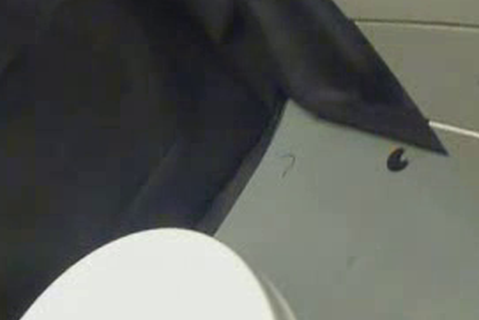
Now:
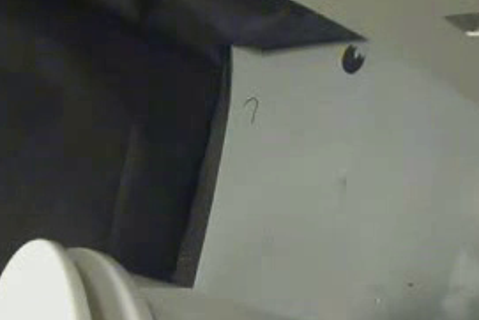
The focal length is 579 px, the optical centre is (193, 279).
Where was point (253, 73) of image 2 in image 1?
[300, 132]
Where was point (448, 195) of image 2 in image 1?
[436, 297]
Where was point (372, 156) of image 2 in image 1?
[384, 243]
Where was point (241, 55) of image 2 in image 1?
[294, 111]
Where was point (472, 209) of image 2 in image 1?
[452, 315]
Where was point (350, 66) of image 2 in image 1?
[394, 164]
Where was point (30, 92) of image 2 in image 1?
[107, 72]
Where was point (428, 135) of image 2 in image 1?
[441, 244]
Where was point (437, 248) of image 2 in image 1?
out of view
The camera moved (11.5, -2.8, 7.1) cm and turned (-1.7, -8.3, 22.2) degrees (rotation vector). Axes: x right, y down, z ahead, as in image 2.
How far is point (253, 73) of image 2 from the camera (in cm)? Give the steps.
Match in image 1: (300, 132)
Lens distortion: too large to triangulate
Depth: about 95.4 cm
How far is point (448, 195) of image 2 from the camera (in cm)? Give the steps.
Match in image 1: (436, 297)
Lens distortion: too large to triangulate
Depth: about 56.5 cm
